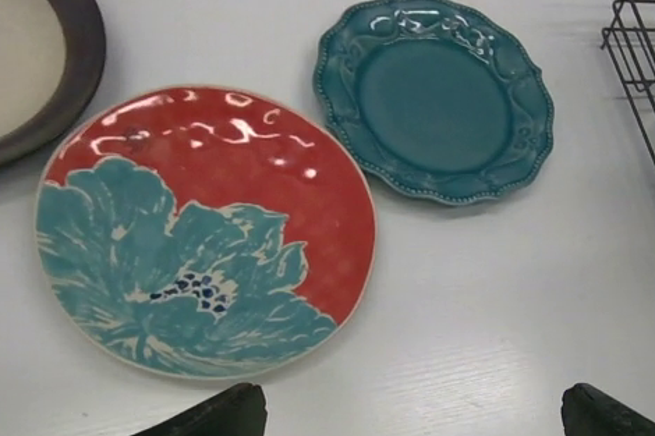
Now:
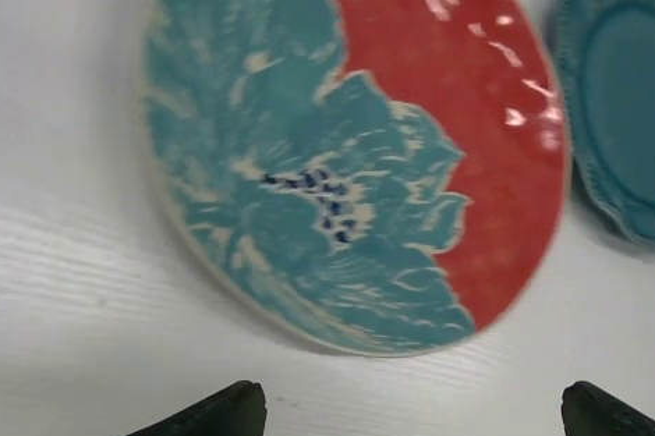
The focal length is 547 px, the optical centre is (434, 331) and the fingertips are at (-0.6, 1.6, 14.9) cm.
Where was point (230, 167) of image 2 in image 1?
[126, 300]
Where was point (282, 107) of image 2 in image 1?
[146, 250]
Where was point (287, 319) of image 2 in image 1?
[193, 374]
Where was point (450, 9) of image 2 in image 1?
[234, 132]
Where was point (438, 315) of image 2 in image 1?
[308, 327]
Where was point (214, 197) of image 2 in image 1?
[120, 322]
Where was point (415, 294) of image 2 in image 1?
[287, 321]
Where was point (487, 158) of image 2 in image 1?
[305, 208]
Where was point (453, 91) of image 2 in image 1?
[260, 179]
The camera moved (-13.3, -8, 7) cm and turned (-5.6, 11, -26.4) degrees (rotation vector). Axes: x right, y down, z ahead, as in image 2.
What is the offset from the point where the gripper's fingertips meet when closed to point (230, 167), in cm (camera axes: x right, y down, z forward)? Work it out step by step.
Same point in image 1: (126, 300)
Lens distortion: small
Corrected for the turn = (126, 300) rotated by (5.6, -11, 26.4) degrees = (32, 57)
Parallax in x = 32 - 230 = -198 px
Pixels from centre = 32 - 434 = -402 px
Depth = (focal length * move right - pixels from centre * move ahead) / parallax = (547 * (-13.3) - (-402) * 7) / (-198) = (-7275.1 - (-2814)) / (-198) = -4461.1 / (-198) = 22.5 cm
Right of the camera = (x - centre x) * depth / focal length = (230 - 434) * 22.5 / 547 = -8.4 cm
Down from the camera = (y - centre y) * depth / focal length = (167 - 331) * 22.5 / 547 = -6.7 cm
From the fingertips = (right, down, depth) - fingertips = (-8.4, -6.7, 22.5) - (-0.6, 1.6, 14.9) = (-7.8, -8.3, 7.6) cm
Between the fingers? no
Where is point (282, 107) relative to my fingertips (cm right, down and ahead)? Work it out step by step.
Same point in image 1: (146, 250)
Lens distortion: small
Corrected for the turn = (146, 250) rotated by (5.6, -11, 26.4) degrees = (80, 16)
Parallax in x = 80 - 282 = -202 px
Pixels from centre = 80 - 434 = -354 px
Depth = (focal length * move right - pixels from centre * move ahead) / parallax = (547 * (-13.3) - (-354) * 7) / (-202) = (-7275.1 - (-2478)) / (-202) = -4797.1 / (-202) = 23.7 cm
Right of the camera = (x - centre x) * depth / focal length = (282 - 434) * 23.7 / 547 = -6.6 cm
Down from the camera = (y - centre y) * depth / focal length = (107 - 331) * 23.7 / 547 = -9.7 cm
From the fingertips = (right, down, depth) - fingertips = (-6.6, -9.7, 23.7) - (-0.6, 1.6, 14.9) = (-6.0, -11.3, 8.8) cm
Between the fingers? no
